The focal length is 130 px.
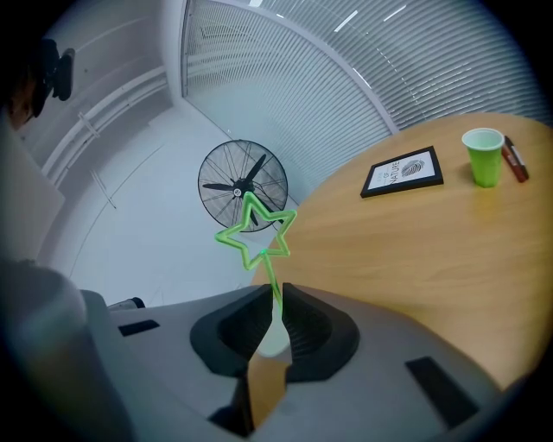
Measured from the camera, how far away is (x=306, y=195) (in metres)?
1.250

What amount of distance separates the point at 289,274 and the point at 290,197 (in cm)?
115.8

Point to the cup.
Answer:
(486, 162)

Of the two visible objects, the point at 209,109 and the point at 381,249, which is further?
the point at 209,109

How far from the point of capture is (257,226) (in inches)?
44.82

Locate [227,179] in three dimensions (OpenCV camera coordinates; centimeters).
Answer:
(-40.9, -32.3, 101.3)

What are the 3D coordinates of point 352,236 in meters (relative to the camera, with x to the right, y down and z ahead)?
(0.167, 0.042, 0.269)

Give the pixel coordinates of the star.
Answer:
[257,232]

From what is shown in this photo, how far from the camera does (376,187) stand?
0.289m

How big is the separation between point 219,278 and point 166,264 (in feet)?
1.867

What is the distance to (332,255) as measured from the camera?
0.280 metres

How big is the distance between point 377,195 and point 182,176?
5.145 ft

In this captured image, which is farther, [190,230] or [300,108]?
[190,230]

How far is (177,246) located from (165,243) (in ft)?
0.436

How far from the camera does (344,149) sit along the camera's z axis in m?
0.689

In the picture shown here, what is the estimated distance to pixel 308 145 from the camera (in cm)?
81.1

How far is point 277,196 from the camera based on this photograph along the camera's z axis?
1067mm

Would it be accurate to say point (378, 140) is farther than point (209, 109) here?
No

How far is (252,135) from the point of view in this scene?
3.345 ft
